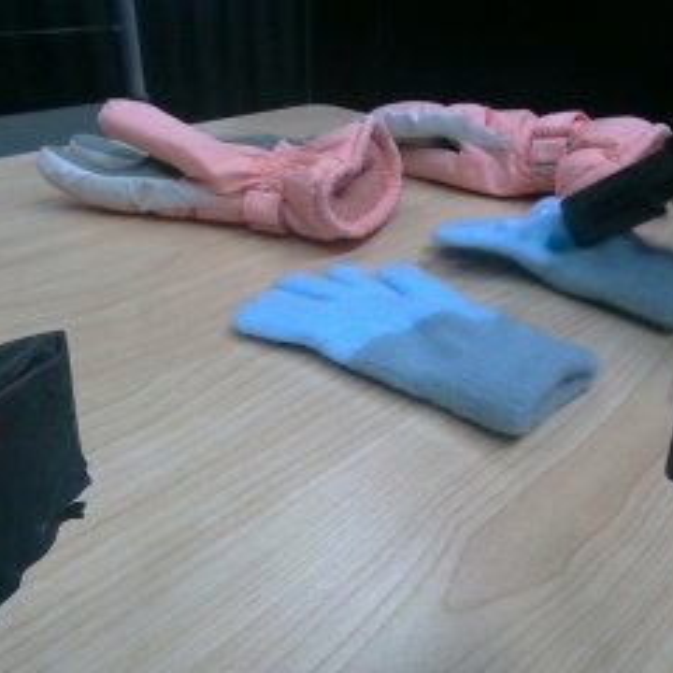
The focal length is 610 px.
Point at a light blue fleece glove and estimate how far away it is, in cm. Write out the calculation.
Position in the image: (388, 323)
Opposite edges: (279, 280), (574, 394)
Size in pixels = sqrt((574 - 279)^2 + (394 - 280)^2) = 316 px
True size: about 13.1 cm
Distance = focal length * true size / size in pixels = 610 * 13.1 / 316 = 25.3 cm
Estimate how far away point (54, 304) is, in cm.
27.2
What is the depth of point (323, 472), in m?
0.184
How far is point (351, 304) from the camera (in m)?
0.250
